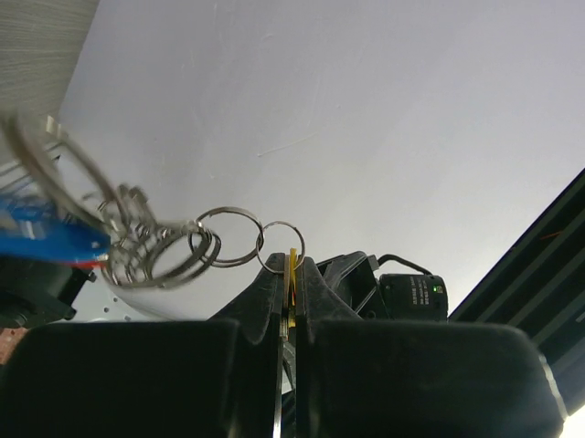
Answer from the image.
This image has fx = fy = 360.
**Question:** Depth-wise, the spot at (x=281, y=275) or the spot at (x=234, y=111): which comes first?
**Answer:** spot at (x=281, y=275)

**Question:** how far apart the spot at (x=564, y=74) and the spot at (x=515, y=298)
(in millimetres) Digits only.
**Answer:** 1725

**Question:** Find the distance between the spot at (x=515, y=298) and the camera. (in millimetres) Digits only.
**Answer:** 2022

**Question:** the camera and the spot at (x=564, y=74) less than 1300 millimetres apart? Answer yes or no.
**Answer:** yes

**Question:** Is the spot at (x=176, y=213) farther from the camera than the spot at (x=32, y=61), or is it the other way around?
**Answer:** spot at (x=176, y=213)

